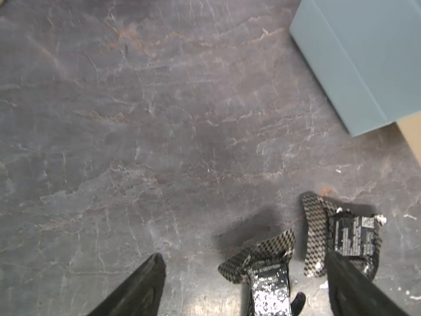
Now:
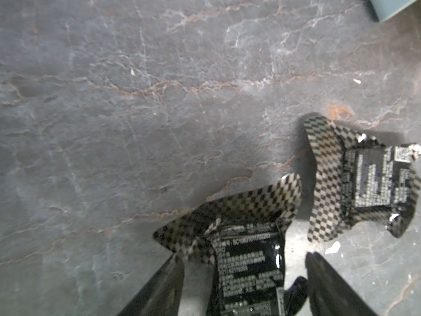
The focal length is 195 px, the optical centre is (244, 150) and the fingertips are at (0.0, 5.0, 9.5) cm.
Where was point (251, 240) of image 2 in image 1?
[269, 269]
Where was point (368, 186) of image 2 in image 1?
[343, 242]
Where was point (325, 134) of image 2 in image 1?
[315, 207]
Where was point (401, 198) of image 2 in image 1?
[369, 252]
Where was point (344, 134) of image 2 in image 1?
[329, 207]
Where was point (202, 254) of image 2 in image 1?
[242, 279]
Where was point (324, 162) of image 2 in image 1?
[313, 225]
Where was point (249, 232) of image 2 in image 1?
[268, 264]
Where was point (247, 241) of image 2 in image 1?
[267, 269]
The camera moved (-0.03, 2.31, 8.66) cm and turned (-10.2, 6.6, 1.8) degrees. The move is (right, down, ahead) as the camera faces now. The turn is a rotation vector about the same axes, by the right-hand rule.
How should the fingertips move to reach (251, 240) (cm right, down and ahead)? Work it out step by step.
Same point in image 1: (269, 269)
Lens distortion: small, but non-square pixels can throw off triangulation
Depth by eye ~ 9.3 cm
Right of the camera ~ 0.3 cm
Down from the camera ~ 4.0 cm
From the fingertips = (right, down, depth) - fingertips = (0.3, 4.0, 9.3) - (0.0, 5.0, 9.5) = (0.3, -1.0, -0.2) cm
Between the fingers? maybe
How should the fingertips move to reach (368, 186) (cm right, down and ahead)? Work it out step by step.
Same point in image 1: (343, 242)
Lens distortion: small
Corrected for the turn = (343, 242) rotated by (10.2, -6.6, -1.8) degrees = (313, 197)
Disparity in x = 313 - 368 = -55 px
Pixels from centre = 313 - 244 = 69 px
Depth = (focal length * move right - pixels from centre * move ahead) / disparity = (195 * (-0.03) - 69 * 8.66) / (-55) = (-5.85 - 597.54) / (-55) = -603.39 / (-55) = 11.0 cm
Right of the camera ~ 7.1 cm
Down from the camera ~ 1.9 cm
From the fingertips = (right, down, depth) - fingertips = (7.1, 1.9, 11.0) - (0.0, 5.0, 9.5) = (7.1, -3.1, 1.5) cm
Between the fingers? no
